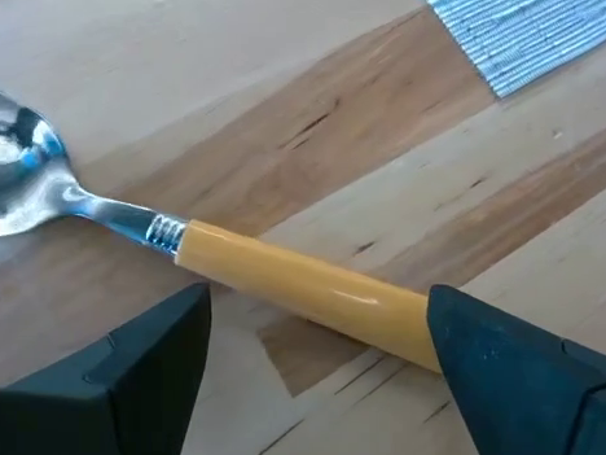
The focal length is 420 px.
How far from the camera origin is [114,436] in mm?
58

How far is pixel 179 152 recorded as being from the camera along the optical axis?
12.4 centimetres

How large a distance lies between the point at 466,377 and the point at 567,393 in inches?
1.12

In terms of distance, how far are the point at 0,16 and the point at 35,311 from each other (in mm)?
92

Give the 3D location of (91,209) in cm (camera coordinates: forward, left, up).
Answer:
(11.3, 5.8, 0.5)

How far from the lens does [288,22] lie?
138 millimetres

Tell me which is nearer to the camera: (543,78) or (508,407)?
(508,407)

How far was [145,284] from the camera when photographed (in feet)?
0.38

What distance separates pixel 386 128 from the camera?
5.29 inches

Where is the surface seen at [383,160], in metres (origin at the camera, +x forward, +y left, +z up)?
(0.132, -0.025, 0.021)

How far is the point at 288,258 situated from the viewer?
0.11 metres

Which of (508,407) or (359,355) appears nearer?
(508,407)

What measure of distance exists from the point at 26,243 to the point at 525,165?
15.3 centimetres

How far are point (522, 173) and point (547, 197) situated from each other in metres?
0.01

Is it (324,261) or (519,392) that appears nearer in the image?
(519,392)

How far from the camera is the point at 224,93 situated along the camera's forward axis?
0.426 ft

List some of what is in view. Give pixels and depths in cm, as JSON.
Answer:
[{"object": "yellow handle", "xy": [301, 288], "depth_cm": 11.1}]

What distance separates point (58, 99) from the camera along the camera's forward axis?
0.12 metres
